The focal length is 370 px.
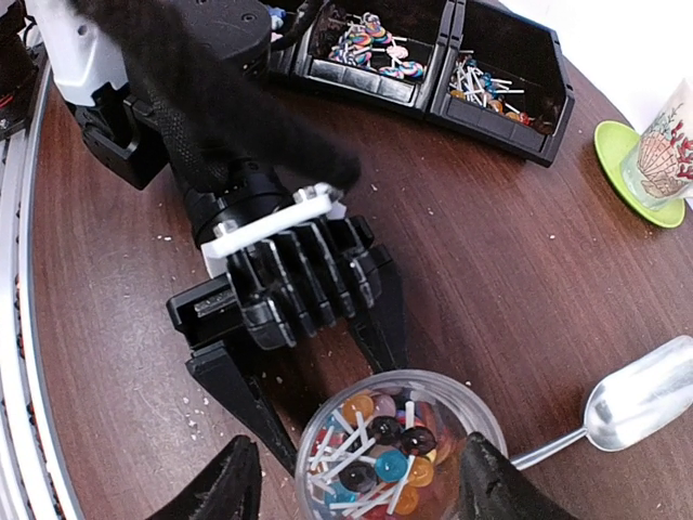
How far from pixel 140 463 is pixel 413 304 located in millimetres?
208

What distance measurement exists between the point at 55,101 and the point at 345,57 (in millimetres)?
333

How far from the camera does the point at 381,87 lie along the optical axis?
0.28 metres

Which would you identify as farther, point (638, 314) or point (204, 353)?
point (638, 314)

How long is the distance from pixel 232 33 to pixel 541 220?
0.914 feet

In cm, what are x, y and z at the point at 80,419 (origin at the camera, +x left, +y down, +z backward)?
(17.9, 10.7, -18.1)

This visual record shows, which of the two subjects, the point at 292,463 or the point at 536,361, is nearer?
the point at 292,463

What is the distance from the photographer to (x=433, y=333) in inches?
9.33

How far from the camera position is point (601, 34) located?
0.39 meters

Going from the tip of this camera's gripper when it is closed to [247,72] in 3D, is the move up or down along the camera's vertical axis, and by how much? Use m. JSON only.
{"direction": "up", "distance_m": 0.126}

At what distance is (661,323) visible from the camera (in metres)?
0.26

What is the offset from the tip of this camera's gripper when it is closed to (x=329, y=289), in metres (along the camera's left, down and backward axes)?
(0.007, -0.047, 0.006)

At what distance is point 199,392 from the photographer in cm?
20.2

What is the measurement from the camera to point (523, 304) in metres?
0.25

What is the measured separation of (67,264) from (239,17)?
0.23 metres

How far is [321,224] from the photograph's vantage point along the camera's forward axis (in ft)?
0.31

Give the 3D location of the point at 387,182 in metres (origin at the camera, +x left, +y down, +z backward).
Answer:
(-0.028, -0.059, -0.286)

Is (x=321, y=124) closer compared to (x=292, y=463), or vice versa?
(x=292, y=463)

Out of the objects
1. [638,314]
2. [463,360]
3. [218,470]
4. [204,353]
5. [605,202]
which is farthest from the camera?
[605,202]

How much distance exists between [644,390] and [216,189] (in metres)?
0.30

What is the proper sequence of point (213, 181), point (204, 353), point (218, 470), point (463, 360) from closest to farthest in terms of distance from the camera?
point (218, 470) < point (204, 353) < point (213, 181) < point (463, 360)

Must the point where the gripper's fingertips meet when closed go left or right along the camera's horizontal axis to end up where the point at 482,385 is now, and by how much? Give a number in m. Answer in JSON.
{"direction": "right", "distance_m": 0.085}

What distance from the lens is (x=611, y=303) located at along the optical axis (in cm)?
26.4

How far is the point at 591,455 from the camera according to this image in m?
0.21

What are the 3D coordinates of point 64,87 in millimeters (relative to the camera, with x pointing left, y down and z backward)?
(163, -97, -148)

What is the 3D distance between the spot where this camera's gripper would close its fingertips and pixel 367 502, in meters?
0.06

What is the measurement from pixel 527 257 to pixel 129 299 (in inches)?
11.84
